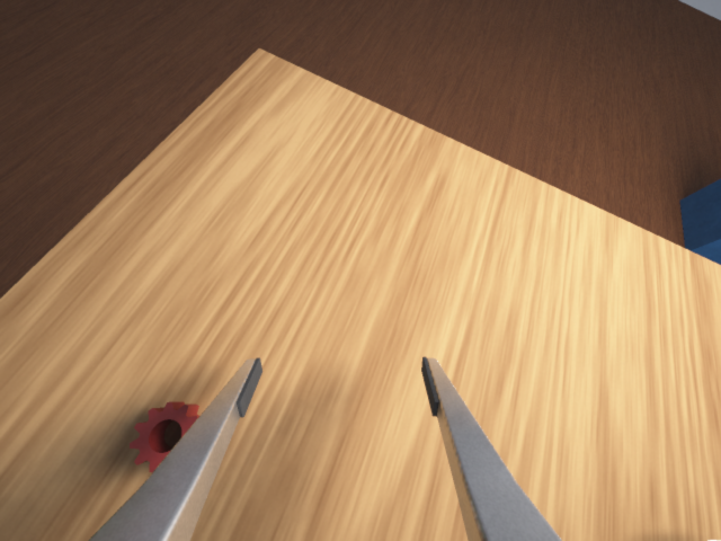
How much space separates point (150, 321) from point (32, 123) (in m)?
1.48

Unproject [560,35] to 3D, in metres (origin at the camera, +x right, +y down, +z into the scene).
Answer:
(1.350, -1.586, 2.071)

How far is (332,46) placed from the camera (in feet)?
5.11

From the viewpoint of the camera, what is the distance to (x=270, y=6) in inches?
62.54

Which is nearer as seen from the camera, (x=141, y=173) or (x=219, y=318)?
(x=219, y=318)

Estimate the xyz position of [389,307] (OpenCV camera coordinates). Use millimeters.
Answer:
(18, 23, 193)

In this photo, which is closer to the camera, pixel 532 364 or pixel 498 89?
pixel 532 364

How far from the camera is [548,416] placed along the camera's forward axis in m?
0.18

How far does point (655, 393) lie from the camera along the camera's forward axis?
0.20 m

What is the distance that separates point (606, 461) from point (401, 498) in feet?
0.42

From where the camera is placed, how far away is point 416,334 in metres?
0.19

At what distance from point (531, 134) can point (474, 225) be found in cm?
170.7

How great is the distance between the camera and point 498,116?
1.59 metres

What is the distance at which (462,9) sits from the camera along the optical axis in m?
1.95

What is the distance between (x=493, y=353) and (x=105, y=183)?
4.310ft

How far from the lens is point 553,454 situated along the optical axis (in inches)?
6.95

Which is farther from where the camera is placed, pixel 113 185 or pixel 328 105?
pixel 113 185
